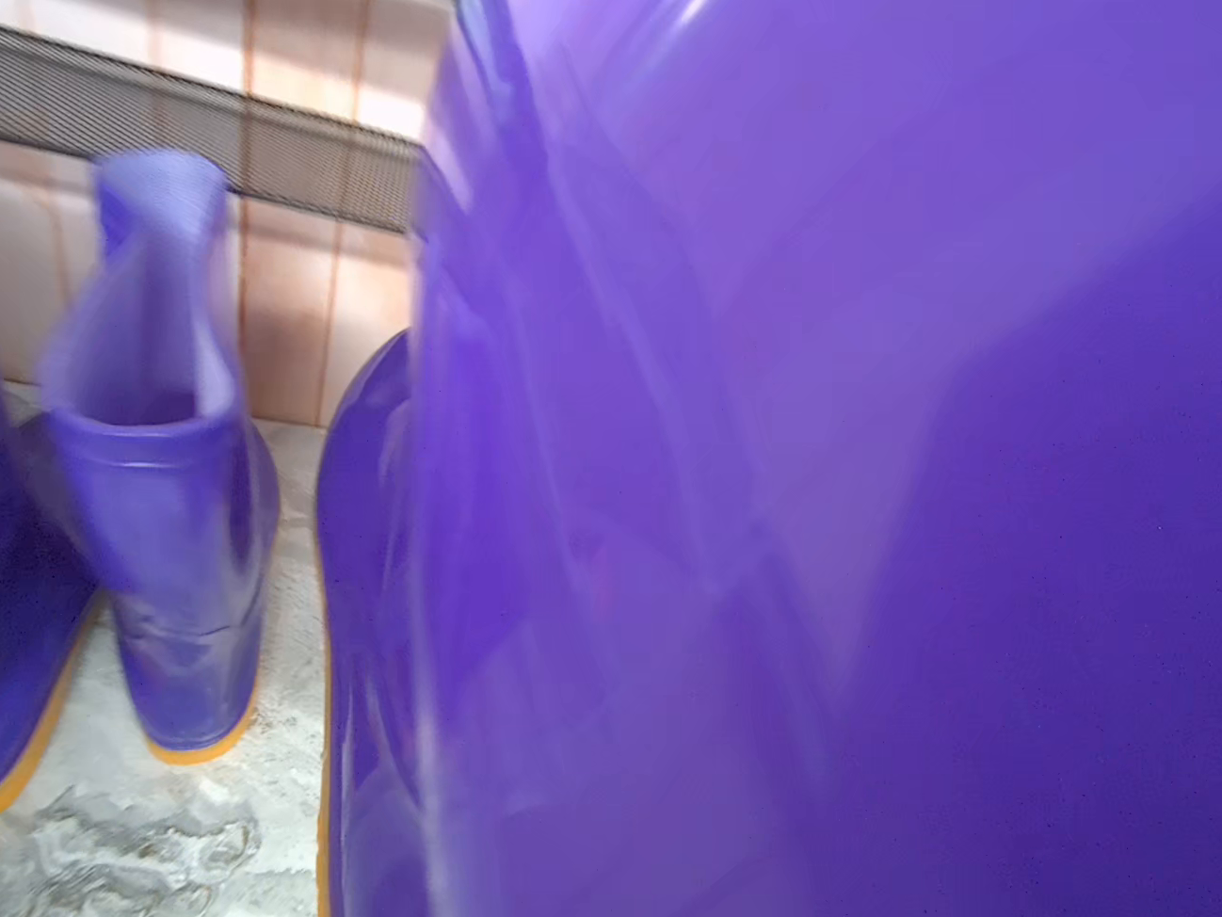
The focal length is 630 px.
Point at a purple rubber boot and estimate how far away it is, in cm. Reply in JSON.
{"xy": [162, 451], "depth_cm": 17.7}
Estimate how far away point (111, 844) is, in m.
0.314
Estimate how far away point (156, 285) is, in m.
0.217
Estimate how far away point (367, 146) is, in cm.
42.4
